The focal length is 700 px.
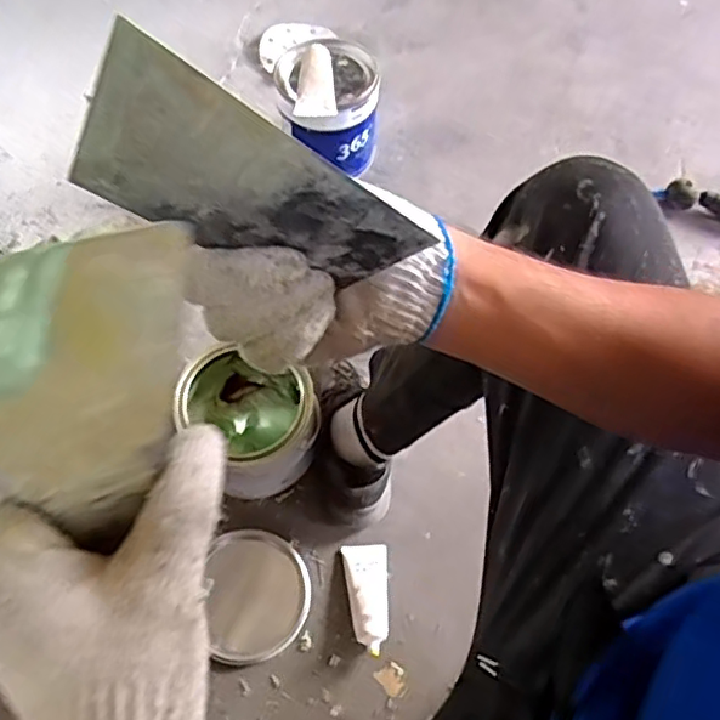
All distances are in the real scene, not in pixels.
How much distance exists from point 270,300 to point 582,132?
1.061 metres

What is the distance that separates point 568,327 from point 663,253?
0.212 metres

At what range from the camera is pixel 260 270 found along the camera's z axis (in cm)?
28.0

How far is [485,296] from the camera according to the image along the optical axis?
0.347 meters

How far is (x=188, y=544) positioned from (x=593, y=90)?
1.229 metres

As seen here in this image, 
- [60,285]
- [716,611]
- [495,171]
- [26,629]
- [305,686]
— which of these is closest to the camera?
[60,285]

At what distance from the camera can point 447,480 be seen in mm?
905

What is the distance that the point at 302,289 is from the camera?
0.960ft

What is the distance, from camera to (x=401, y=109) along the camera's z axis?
3.891 feet

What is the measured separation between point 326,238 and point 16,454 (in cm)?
13.9

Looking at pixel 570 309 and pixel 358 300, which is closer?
pixel 358 300

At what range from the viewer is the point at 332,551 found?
0.853 metres

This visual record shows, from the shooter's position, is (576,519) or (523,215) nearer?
(576,519)

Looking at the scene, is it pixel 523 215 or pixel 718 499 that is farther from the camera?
pixel 523 215

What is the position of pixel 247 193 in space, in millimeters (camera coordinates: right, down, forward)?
(-41, -61, 255)

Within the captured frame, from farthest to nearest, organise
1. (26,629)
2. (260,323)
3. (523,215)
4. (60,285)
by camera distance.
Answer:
(523,215) > (260,323) > (26,629) > (60,285)

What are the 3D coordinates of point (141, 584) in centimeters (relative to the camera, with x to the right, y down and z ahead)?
(-7.4, 7.7, 23.8)

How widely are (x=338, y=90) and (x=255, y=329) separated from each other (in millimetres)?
802

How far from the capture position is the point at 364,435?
2.542 feet

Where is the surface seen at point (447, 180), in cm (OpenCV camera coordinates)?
(14.2, -29.2, 113.9)

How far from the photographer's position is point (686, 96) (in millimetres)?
1257

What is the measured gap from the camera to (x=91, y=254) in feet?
0.661

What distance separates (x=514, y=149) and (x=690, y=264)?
0.333 meters
